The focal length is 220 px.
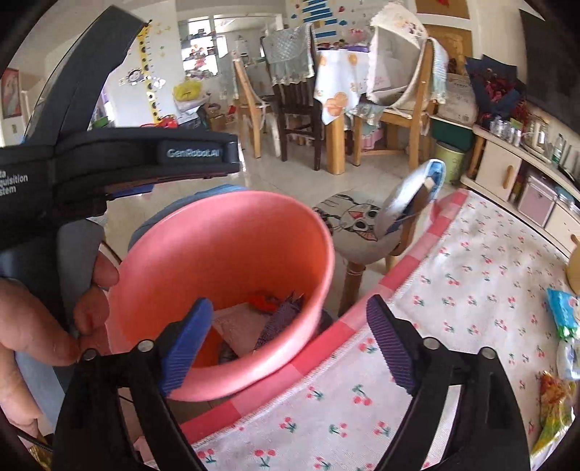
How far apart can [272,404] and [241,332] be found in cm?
16.7

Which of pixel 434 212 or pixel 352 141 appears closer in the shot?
pixel 434 212

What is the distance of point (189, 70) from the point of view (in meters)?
2.433

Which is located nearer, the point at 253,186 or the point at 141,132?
the point at 141,132

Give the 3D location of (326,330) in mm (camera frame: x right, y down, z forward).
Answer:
(29, 76, 174)

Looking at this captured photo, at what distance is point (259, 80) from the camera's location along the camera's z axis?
1372 mm

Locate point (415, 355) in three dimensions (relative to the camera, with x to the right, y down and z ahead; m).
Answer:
(0.044, 0.041, 0.062)

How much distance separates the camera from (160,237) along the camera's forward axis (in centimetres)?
23.2

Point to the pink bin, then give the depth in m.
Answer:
[203,261], 0.275 m

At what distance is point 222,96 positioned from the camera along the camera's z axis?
1530 millimetres

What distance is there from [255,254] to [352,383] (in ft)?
0.634

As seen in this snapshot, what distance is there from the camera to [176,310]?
0.789 ft

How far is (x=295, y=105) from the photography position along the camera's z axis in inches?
48.36

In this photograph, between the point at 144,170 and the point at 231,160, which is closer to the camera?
the point at 144,170

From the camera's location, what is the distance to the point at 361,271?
54.7 cm

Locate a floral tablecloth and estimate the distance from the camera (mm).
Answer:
(471, 297), 168 mm

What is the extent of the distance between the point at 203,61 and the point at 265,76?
271.6 centimetres

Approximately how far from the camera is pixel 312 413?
12.1 centimetres

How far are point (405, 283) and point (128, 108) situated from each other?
329.7 cm
